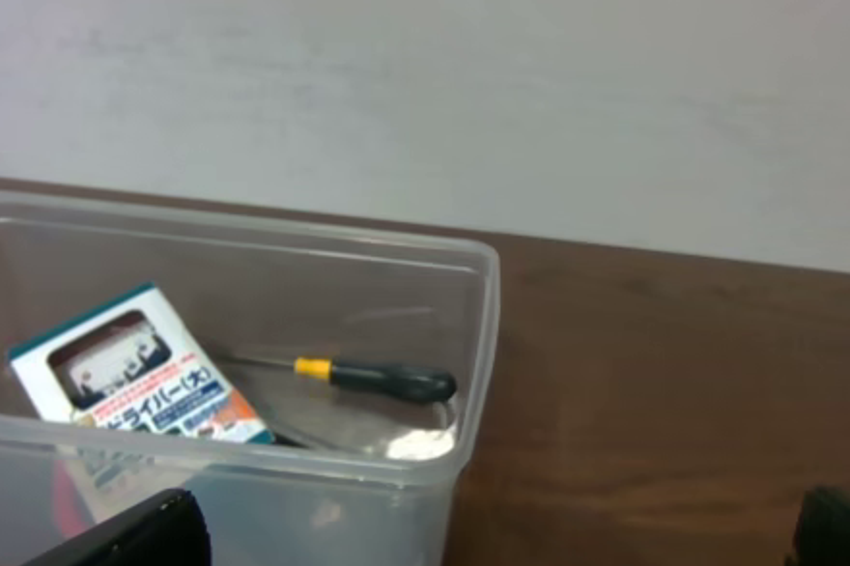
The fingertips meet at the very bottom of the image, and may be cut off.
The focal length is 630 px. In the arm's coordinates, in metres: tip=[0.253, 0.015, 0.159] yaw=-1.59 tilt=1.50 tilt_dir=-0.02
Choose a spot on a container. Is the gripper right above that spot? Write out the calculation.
Container: pixel (2, 261)
Spot straight below the gripper: below the picture
Offset right in the picture: about -0.283 m
Offset up in the picture: about 0.262 m
Picture right, in the arm's axes = (cos(yaw), sin(yaw)) = (cos(-1.59), sin(-1.59)) = (-0.019, -1.000)
Picture up, in the arm's axes = (-sin(yaw), cos(yaw)) = (1.000, -0.019)
Move = offset right * picture right + offset up * picture up = -0.283 * (-0.019, -1.000) + 0.262 * (1.000, -0.019) = (0.267, 0.278) m
New position = tip + move = (0.253, 0.015) + (0.267, 0.278) = (0.520, 0.293) m
Distance to move = sqrt(0.267^2 + 0.278^2) = 0.385 m
Lined up (within 0.02 m)? 0.385 >= 0.02, so no
